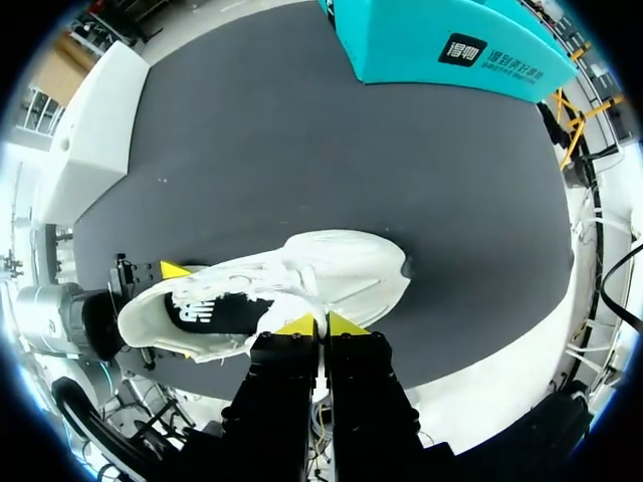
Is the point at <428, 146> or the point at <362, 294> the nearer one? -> point at <362, 294>
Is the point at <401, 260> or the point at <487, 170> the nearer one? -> point at <401, 260>
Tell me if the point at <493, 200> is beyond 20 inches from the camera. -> No.
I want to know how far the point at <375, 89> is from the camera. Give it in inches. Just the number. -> 8.6
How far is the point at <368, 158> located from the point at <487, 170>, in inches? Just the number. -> 6.5
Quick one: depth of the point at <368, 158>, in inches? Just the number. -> 8.6
